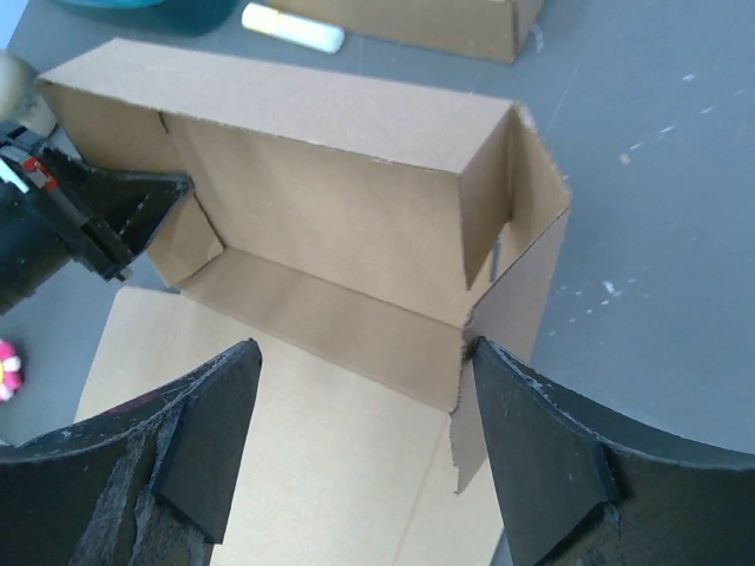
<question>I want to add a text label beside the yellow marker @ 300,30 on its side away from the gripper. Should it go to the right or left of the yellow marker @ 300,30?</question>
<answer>Left.</answer>
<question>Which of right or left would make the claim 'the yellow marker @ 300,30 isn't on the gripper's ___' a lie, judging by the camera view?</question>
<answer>Left.</answer>
